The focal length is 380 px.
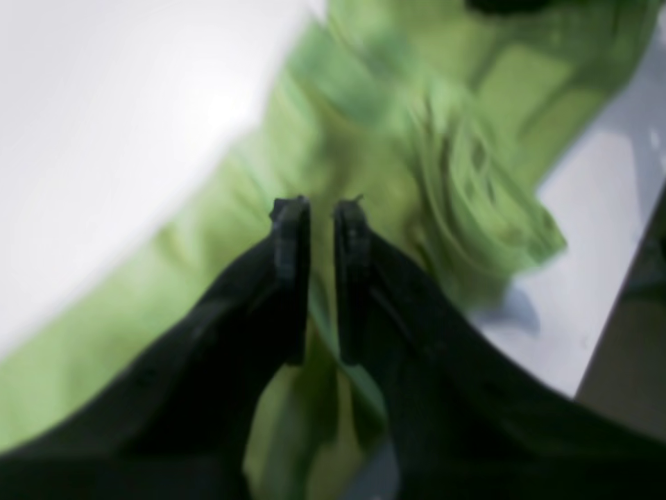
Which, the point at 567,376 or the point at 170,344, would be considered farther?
the point at 567,376

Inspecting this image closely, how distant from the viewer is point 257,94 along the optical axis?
189mm

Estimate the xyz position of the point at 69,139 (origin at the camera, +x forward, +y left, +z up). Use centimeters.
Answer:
(17.8, 12.7, 5.3)

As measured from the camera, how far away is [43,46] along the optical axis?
0.188 meters

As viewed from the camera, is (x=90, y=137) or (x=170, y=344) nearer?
(x=170, y=344)

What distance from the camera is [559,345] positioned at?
0.178 meters

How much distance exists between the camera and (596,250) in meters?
0.189

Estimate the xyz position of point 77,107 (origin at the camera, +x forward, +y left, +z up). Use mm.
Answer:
(182, 126, 70)

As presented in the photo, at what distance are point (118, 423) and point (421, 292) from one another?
0.058m

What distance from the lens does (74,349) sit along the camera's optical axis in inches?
6.11

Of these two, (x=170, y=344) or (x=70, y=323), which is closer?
(x=170, y=344)

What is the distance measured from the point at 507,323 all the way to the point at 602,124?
0.121 meters

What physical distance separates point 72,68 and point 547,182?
245 millimetres

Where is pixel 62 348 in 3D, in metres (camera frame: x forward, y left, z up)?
(0.155, 0.114, -0.041)

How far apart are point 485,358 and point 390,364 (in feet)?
0.072

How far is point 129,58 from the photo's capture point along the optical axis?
19.0 centimetres

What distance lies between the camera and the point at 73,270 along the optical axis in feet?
0.544

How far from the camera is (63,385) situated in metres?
0.151

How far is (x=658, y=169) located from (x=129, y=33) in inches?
11.31

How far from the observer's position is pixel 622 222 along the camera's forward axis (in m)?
0.193

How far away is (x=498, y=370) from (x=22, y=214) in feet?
0.669
